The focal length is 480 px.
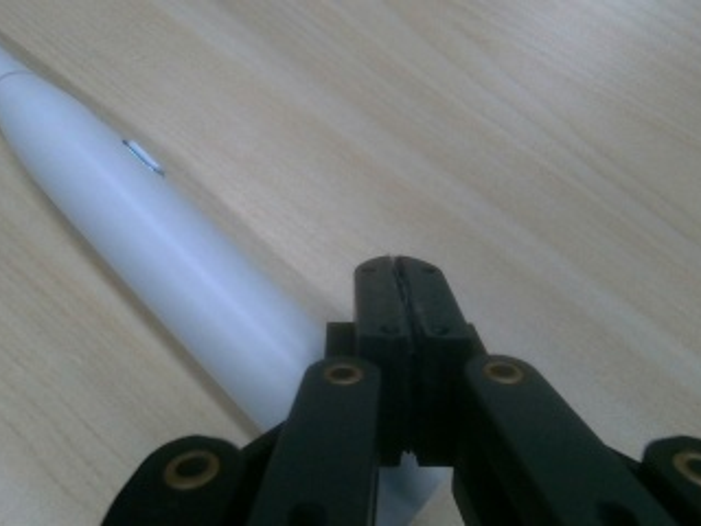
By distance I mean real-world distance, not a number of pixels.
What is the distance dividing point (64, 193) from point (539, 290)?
13.4 cm

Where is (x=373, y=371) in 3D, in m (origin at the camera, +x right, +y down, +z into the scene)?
(0.003, 0.016, 0.071)

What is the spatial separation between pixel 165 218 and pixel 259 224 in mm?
37

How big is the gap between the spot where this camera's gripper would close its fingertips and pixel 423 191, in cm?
4.4

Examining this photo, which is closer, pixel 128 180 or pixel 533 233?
pixel 128 180

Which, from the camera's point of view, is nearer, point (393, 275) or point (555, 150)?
point (393, 275)

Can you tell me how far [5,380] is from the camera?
119 millimetres

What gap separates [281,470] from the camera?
53 millimetres

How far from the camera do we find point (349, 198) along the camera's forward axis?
142mm

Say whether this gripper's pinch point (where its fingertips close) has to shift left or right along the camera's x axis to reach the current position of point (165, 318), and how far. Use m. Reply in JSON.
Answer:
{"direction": "left", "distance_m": 0.055}

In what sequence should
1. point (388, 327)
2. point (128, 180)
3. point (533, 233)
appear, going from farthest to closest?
point (533, 233) > point (128, 180) > point (388, 327)

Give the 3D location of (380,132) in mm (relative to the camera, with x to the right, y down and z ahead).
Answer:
(9, -41, 150)

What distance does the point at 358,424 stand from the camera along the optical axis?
6.0cm

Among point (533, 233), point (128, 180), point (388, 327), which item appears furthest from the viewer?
point (533, 233)

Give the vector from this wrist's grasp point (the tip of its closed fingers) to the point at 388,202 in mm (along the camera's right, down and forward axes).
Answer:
(3, -24, 30)

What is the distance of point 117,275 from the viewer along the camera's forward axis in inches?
5.12

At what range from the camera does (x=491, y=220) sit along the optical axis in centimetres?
14.2

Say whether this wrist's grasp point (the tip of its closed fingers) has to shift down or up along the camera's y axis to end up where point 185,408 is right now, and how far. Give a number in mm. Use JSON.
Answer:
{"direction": "down", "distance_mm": 30}

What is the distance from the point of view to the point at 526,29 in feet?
0.552

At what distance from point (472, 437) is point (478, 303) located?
0.224ft

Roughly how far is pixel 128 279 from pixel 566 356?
11.9cm

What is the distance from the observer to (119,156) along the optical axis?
11.4cm

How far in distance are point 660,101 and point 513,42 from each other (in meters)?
0.053

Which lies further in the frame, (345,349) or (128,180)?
(128,180)

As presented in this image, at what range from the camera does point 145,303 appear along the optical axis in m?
0.124

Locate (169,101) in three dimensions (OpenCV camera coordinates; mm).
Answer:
(-57, -51, 150)

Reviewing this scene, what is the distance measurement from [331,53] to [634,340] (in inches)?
5.06
